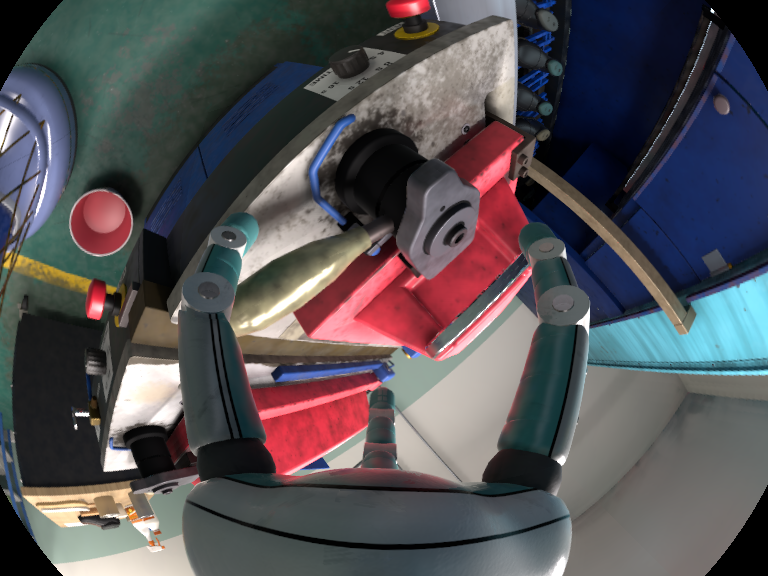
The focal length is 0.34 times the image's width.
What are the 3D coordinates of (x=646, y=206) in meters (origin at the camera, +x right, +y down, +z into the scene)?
(0.522, -0.162, 0.308)

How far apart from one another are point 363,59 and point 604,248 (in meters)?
0.718

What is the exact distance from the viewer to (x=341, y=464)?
1.644 metres

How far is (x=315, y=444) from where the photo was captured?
0.387 m

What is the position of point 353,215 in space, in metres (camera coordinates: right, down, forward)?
(-0.024, -0.058, 0.203)

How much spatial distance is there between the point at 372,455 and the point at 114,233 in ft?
4.035

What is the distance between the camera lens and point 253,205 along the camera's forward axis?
143 millimetres

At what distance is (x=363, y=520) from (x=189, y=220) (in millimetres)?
287

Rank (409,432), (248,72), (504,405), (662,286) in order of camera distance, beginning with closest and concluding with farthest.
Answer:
(662,286)
(248,72)
(504,405)
(409,432)

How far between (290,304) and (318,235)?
0.090 m

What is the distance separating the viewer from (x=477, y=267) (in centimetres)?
24.7

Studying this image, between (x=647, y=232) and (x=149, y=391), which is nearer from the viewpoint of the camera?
(x=149, y=391)

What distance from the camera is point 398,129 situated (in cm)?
16.9

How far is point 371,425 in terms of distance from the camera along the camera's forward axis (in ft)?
0.465

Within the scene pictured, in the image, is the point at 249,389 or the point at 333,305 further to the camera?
the point at 333,305

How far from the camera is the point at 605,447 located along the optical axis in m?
1.065

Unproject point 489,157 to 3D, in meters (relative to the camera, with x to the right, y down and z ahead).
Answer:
(0.096, -0.119, 0.203)

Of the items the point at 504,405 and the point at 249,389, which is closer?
the point at 249,389

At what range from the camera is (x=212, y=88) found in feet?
1.887

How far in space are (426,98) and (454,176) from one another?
0.096 meters

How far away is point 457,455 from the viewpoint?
4.656 feet

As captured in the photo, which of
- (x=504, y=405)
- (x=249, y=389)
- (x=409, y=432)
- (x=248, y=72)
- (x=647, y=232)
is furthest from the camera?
(x=409, y=432)
